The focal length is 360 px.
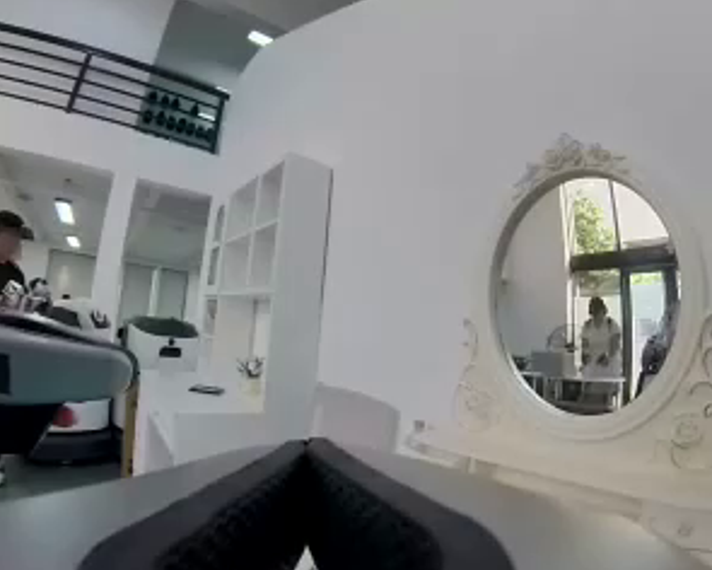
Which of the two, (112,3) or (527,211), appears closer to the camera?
(527,211)

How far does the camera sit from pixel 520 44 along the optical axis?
97.5 cm

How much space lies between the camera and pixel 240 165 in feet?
9.42

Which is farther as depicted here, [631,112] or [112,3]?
[112,3]

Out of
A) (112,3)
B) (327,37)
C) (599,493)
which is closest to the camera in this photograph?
(599,493)

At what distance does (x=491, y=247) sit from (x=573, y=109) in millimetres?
430

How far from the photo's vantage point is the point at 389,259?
1.35 meters

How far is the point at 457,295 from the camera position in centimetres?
110.8

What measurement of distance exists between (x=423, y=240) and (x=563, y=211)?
18.42 inches

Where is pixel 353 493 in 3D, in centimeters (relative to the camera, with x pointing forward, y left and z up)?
(8.7, 0.0, -5.3)

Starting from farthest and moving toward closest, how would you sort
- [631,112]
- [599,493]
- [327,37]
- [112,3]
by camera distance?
[112,3]
[327,37]
[631,112]
[599,493]

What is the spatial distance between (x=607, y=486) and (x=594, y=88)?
913 millimetres

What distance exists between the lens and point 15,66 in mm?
2216

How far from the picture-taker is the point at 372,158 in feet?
4.87

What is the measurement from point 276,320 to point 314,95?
137.1 cm

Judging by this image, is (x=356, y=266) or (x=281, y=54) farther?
(x=281, y=54)

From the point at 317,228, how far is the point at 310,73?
3.876 ft

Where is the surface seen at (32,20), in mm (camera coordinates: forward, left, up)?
(2403, 3387, 2822)

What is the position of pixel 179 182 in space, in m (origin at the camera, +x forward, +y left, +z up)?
(3.204, 1.711, 1.000)

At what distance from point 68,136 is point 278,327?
292.6cm

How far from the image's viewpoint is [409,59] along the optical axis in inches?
54.45

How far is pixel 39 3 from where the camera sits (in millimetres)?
2428

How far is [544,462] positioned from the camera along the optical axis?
2.467 feet
